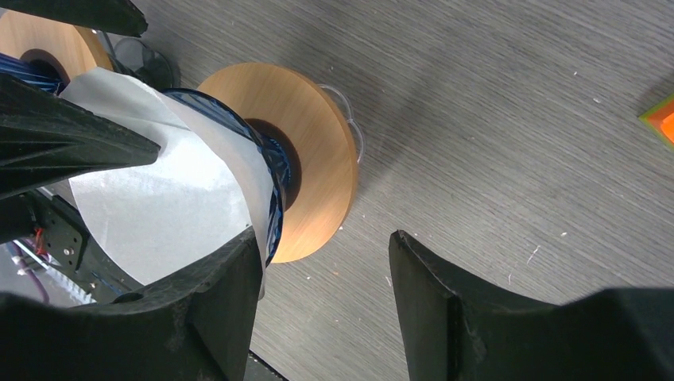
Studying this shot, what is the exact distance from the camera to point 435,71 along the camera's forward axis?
9.55 inches

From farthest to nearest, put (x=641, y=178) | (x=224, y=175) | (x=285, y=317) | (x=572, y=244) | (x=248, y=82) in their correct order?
1. (x=285, y=317)
2. (x=572, y=244)
3. (x=641, y=178)
4. (x=248, y=82)
5. (x=224, y=175)

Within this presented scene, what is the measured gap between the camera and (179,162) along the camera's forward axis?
0.159m

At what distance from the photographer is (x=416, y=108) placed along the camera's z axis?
25.4cm

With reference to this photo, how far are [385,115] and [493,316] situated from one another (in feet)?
0.735

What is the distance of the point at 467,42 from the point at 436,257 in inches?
7.25

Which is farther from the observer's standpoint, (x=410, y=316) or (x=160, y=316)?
(x=410, y=316)

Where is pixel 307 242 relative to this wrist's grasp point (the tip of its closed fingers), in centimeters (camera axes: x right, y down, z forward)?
(-1.2, 1.0, 5.6)

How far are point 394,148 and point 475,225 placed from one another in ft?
0.278

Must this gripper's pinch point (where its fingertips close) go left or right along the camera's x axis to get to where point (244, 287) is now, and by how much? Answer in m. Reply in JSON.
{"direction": "left", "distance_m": 0.027}

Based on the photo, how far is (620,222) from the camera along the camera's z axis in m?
0.227

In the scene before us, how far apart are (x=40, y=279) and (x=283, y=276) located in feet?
1.322

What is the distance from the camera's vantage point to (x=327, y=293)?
326 mm

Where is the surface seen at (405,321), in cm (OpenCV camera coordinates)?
(2.5, 4.3, 11.6)

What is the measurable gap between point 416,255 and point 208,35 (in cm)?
28.1

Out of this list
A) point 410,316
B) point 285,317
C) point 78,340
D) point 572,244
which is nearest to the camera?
point 78,340

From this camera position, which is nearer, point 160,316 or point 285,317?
point 160,316

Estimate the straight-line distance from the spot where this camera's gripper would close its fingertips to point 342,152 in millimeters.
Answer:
53

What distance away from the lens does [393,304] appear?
0.999 feet

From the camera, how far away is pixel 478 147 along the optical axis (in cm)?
24.6

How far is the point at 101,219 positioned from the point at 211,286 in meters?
0.114

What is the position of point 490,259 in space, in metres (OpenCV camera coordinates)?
(0.122, 0.050, 0.264)

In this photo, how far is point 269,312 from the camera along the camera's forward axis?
35.8 cm

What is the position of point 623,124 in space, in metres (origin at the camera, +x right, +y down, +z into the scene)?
(0.182, -0.044, 0.213)

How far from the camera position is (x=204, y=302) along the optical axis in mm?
80

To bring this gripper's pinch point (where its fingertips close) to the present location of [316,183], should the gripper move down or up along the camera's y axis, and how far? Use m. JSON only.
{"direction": "up", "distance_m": 0.024}

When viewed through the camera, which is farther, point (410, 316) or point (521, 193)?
point (521, 193)
